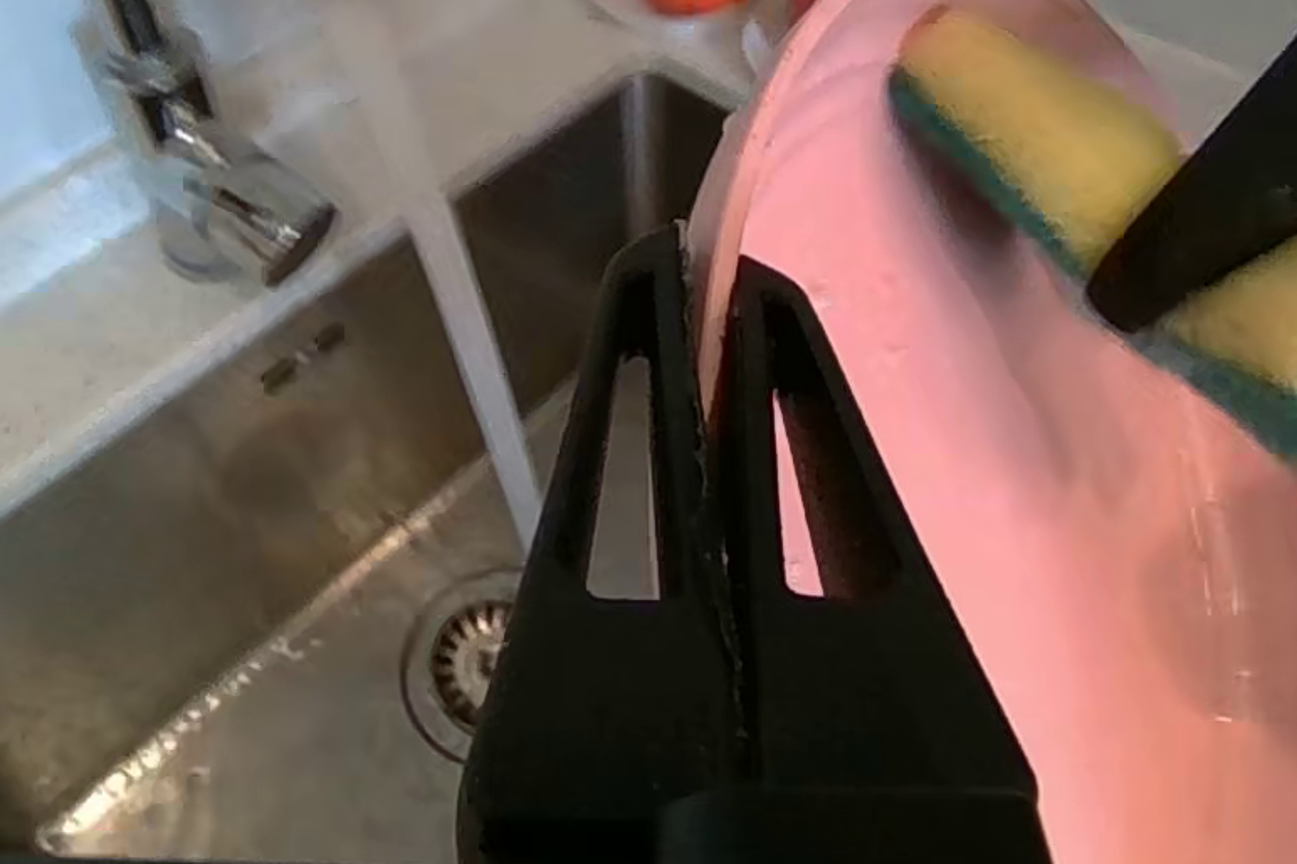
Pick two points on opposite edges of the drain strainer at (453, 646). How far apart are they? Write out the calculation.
True size ≈ 9.8 cm
Edges: (426, 738), (474, 577)
Apparent size = √((474 − 426)² + (738 − 577)²) = 168 px
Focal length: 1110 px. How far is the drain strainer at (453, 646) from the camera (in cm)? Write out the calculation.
Depth = focal length × true size / apparent size = 1110 × 9.8 / 168 = 64.8 cm
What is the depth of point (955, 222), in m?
0.193
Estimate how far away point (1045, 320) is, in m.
0.206
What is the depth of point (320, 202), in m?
0.463
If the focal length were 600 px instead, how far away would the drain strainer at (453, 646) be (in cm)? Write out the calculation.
Depth = focal length × true size / apparent size = 600 × 9.8 / 168 = 35.0 cm
